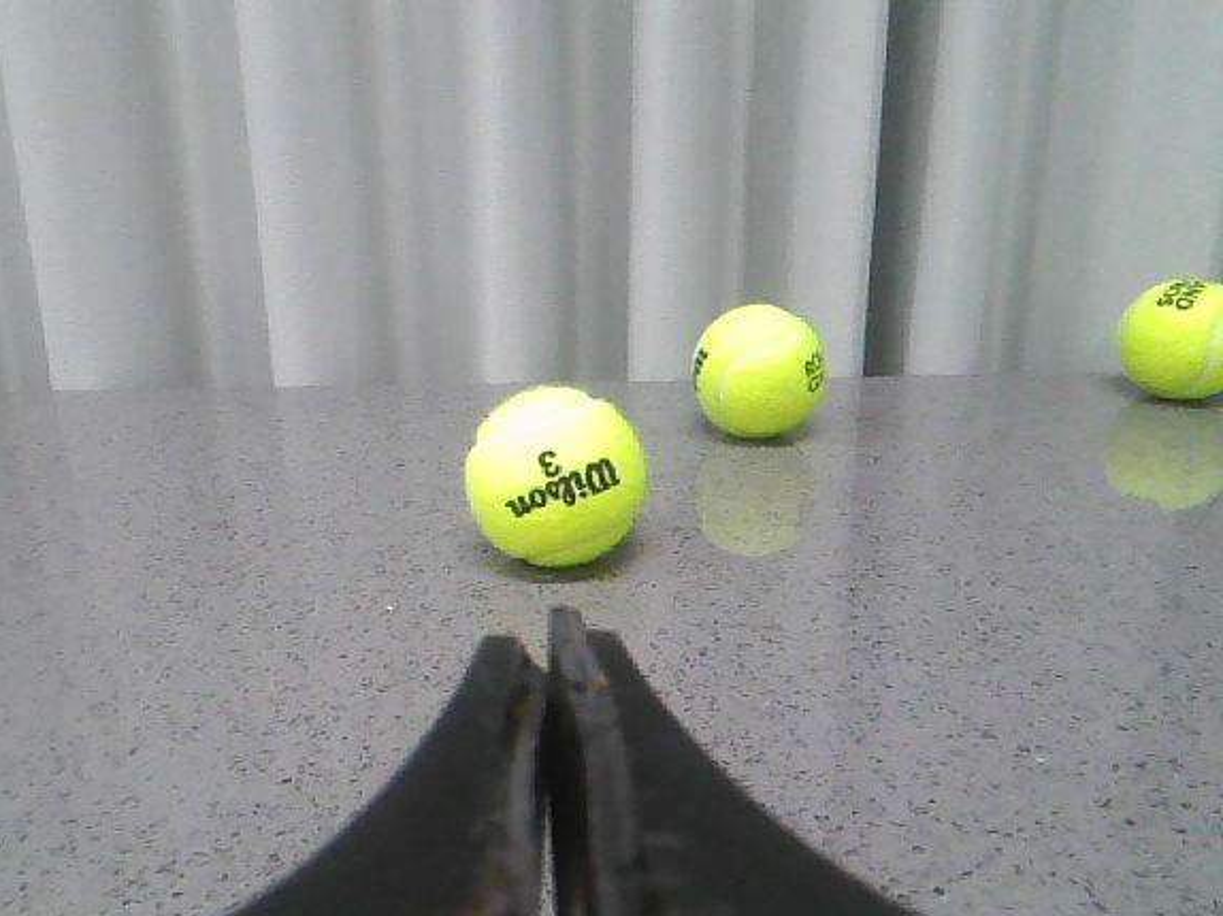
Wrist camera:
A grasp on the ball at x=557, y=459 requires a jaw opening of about 6 cm.
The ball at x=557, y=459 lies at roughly 36 cm from the camera.
